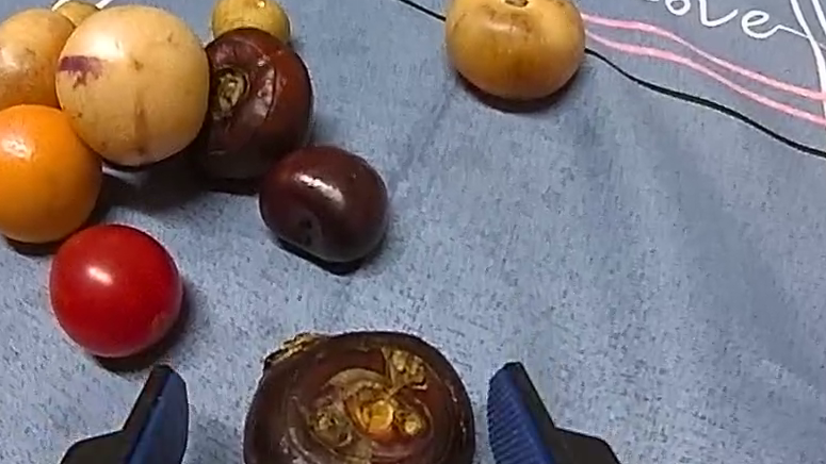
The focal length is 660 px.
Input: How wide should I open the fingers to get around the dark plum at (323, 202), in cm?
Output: 3.2 cm
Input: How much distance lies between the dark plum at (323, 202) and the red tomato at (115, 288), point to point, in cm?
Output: Estimated: 5.2 cm.
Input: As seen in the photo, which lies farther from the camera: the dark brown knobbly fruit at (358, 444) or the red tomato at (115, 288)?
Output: The red tomato.
